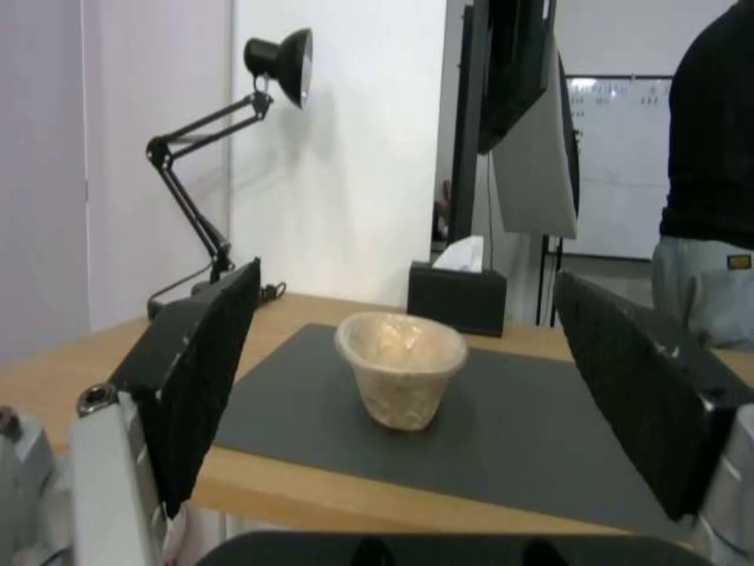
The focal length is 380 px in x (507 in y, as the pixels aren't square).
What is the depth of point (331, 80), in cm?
94.6
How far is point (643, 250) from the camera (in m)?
2.694
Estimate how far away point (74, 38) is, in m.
0.954
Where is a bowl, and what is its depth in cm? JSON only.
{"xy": [396, 380], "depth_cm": 36.1}
